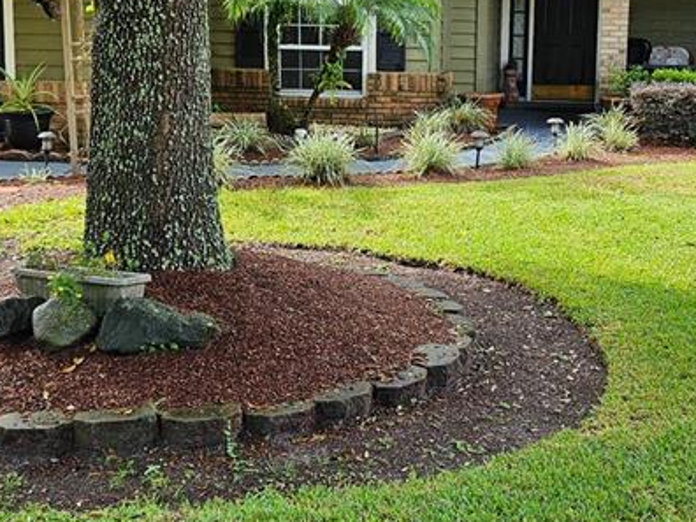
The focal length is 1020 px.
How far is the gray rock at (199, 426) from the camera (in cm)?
371.6
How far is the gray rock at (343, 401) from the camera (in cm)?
399.4
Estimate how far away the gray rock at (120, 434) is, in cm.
367.1
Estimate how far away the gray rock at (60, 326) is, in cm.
423.4
